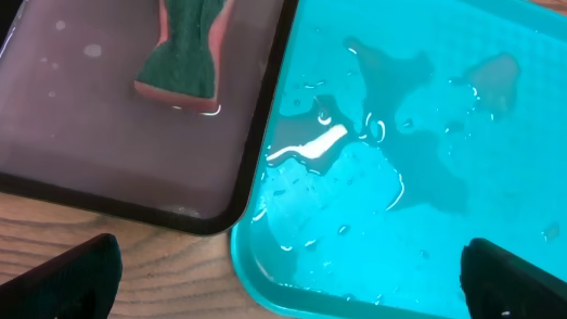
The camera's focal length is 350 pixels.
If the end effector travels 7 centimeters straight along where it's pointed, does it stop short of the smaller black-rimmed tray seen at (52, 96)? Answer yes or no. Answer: yes
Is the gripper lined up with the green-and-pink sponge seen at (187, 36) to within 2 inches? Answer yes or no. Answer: no
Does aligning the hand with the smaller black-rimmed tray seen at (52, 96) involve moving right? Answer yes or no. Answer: no
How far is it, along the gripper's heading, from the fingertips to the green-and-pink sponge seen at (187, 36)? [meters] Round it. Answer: 0.16 meters
